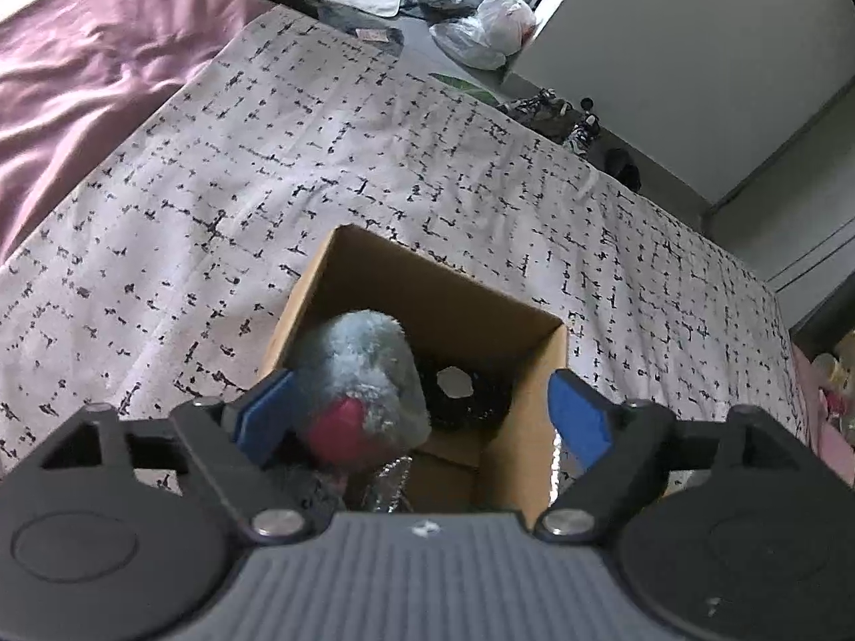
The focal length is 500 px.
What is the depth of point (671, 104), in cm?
132.3
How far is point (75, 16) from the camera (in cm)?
37.6
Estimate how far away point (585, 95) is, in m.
1.388
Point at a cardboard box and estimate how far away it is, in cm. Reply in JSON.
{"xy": [451, 317], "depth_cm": 29.2}
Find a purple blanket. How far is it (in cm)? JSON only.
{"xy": [21, 113], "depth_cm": 30.2}
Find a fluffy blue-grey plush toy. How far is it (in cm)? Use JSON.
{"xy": [355, 368], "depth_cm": 21.4}
